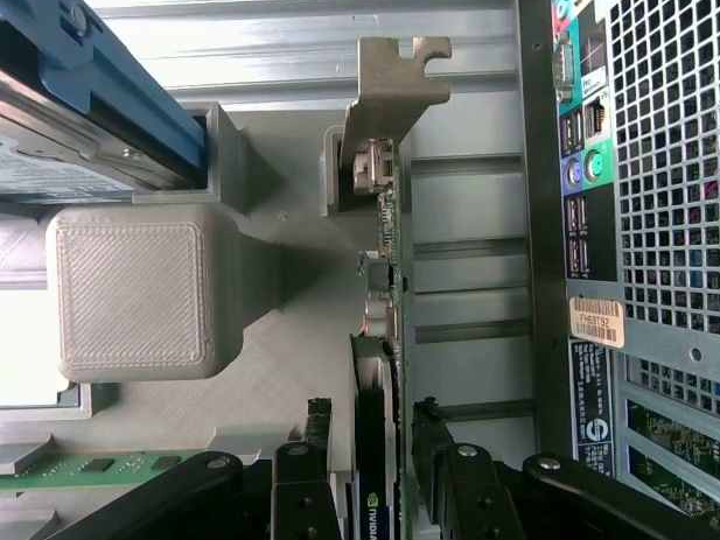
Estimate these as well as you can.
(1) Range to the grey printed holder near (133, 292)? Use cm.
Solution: 7.2
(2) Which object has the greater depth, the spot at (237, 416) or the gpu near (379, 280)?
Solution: spot at (237, 416)
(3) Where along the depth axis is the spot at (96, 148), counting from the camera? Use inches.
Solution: 4.7
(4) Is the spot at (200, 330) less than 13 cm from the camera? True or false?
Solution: True.
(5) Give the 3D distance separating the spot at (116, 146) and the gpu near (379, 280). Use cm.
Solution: 8.2
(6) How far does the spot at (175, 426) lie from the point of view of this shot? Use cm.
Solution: 21.1
